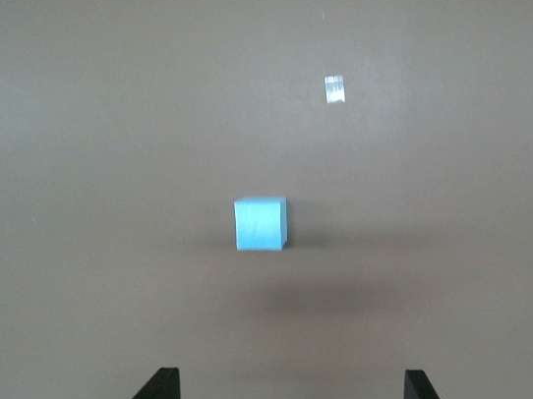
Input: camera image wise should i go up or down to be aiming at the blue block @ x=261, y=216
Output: Up.
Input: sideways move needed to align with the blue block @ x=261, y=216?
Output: Left: 6.1 cm.
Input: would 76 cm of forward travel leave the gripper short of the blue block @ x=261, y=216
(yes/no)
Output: No.
